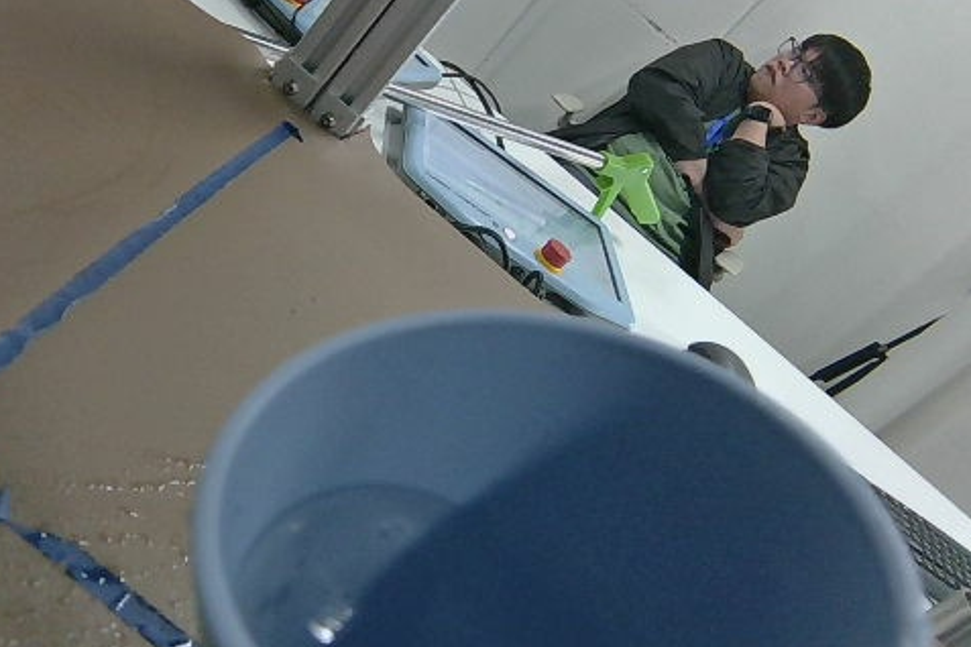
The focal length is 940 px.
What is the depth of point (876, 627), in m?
0.130
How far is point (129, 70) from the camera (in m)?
0.521
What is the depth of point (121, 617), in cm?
28.0
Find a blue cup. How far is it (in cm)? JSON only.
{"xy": [457, 501], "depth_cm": 17.2}
